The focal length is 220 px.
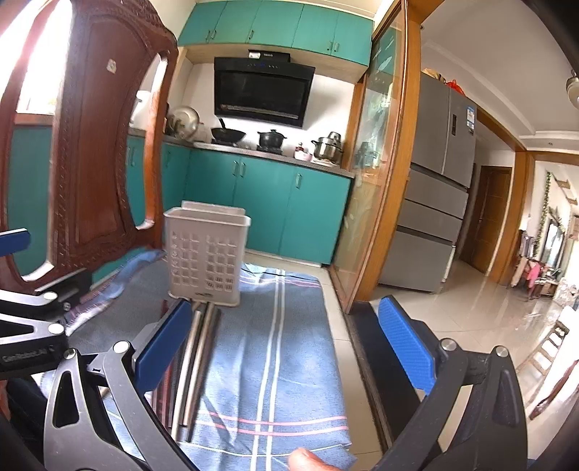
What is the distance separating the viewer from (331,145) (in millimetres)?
1865

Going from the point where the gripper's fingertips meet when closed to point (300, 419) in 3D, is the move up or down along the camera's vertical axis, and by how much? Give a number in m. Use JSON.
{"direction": "down", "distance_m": 0.166}

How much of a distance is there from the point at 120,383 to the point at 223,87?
220.7 centimetres

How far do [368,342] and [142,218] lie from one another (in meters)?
1.385

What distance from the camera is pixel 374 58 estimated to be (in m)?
1.349

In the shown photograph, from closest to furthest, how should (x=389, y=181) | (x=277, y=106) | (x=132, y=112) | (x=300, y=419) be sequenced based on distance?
(x=300, y=419)
(x=132, y=112)
(x=389, y=181)
(x=277, y=106)

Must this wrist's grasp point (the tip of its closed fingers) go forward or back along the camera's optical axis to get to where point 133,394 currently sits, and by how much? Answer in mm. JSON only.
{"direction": "back", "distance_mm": 89}

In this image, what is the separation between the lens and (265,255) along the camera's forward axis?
5.855 ft

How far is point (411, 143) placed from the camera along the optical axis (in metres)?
1.085

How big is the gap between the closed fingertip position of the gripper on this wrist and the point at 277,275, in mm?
383

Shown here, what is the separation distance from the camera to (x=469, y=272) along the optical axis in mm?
2723

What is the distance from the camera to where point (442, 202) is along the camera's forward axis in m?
1.455

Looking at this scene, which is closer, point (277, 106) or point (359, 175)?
point (359, 175)

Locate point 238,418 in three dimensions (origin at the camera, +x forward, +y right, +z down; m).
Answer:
(0.176, -0.051, 0.197)

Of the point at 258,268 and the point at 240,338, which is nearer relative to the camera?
the point at 240,338

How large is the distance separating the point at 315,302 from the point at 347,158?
5.877ft

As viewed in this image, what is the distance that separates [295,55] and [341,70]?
1.456ft

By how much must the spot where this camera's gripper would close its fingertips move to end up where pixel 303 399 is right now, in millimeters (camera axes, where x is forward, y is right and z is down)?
(84, 20, 159)

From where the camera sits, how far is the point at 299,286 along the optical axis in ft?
1.595

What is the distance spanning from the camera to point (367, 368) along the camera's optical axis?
766 mm

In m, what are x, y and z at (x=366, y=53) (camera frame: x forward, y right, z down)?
(1.374, 0.707, -1.585)

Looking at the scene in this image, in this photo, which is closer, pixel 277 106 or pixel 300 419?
pixel 300 419

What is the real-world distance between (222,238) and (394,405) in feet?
2.682

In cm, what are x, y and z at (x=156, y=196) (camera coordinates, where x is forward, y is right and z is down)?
(43.1, -28.5, -8.6)

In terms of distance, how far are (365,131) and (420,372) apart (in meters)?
1.802

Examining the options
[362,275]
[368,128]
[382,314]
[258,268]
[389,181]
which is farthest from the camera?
[368,128]

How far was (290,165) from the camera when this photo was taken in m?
1.583
